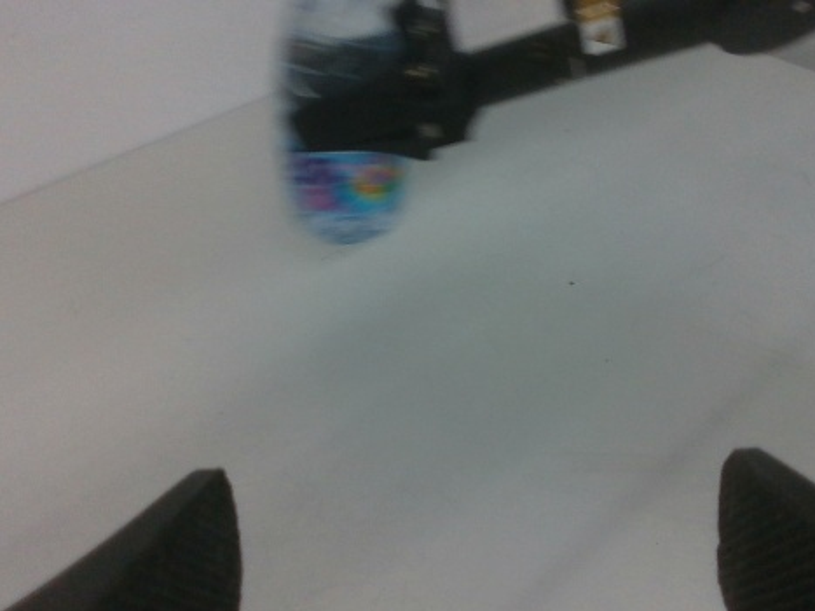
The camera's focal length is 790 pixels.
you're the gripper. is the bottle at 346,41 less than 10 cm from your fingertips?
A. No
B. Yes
A. No
